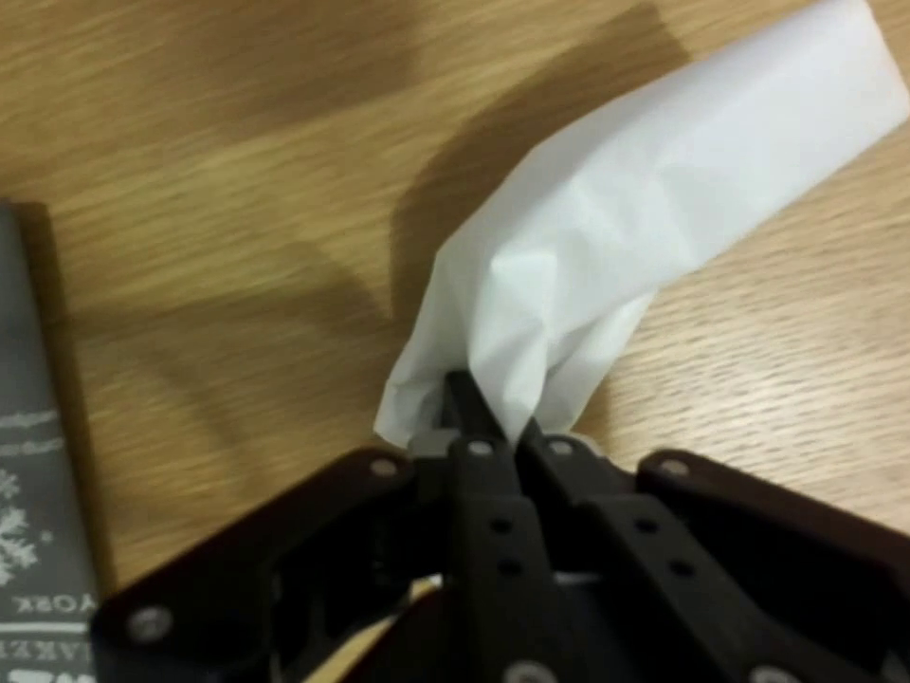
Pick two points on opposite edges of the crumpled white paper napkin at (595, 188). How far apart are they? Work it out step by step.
Actual size: about 3.7 cm
Endpoints: (549, 138), (677, 278)
Size in pixels = sqrt((677 - 549)^2 + (278 - 138)^2) = 190 px
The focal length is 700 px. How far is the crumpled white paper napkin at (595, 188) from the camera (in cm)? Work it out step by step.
Depth = focal length * actual size / size in pixels = 700 * 3.7 / 190 = 13.6 cm
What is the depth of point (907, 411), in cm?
16.7
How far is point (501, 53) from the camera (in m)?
0.160
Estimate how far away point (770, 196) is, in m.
0.131
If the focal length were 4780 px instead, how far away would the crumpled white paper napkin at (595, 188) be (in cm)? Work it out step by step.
Depth = focal length * actual size / size in pixels = 4780 * 3.7 / 190 = 93.1 cm
